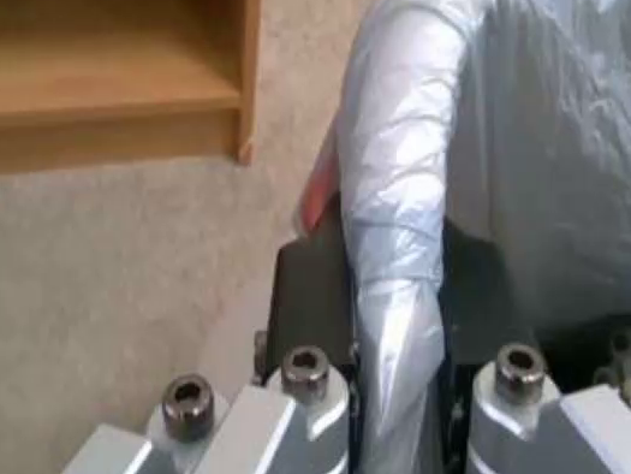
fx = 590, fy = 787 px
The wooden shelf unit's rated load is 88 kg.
Quick one: the garbage bag @ x=590, y=101 nearer the lens than the point at x=279, y=80? Yes or no?
Yes

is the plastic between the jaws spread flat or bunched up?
It's bunched up into a twisted strand.

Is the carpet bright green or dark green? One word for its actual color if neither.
Beige

How much distance lies between the garbage bag @ x=590, y=101 and the point at x=210, y=80, point to point? A rough figure will do. Spell it out.
Forty-four centimetres

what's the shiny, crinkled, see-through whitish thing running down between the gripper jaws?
It's a thin plastic bag.

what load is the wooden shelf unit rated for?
The wooden shelf unit is rated for 88 kg.

